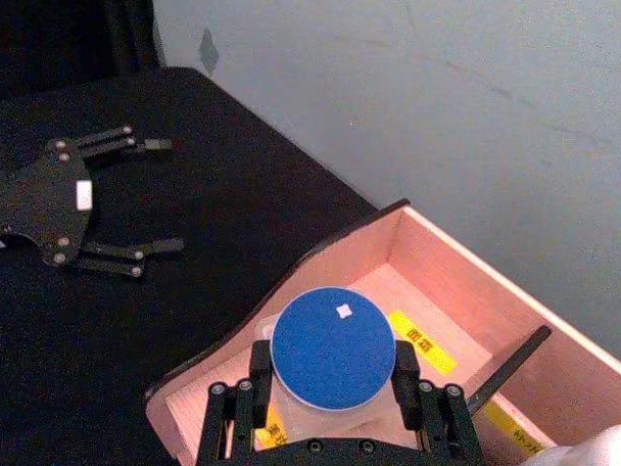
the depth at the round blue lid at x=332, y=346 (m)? Approximately 0.151 m.
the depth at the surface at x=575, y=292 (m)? Approximately 0.321 m.
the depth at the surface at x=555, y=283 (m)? Approximately 0.332 m.
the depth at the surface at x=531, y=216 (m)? Approximately 0.324 m.
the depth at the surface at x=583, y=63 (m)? Approximately 0.252 m.
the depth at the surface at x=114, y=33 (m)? Approximately 0.730 m.
